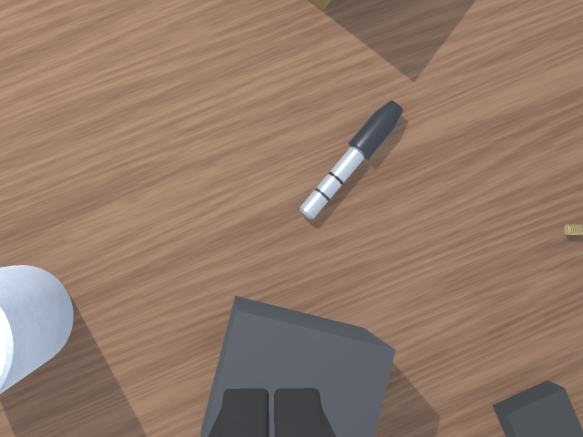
What's the range from the camera to the plug seen at <354, 156>?
0.243 m
What's the range from the camera to the block seen at <539, 413>?
0.242 m
In terms of distance from the camera, by what margin does the point at <554, 147> exceed the cube seen at <303, 360>?
0.058 m
What's the camera depth reading for the point at <124, 244>?
0.243 m
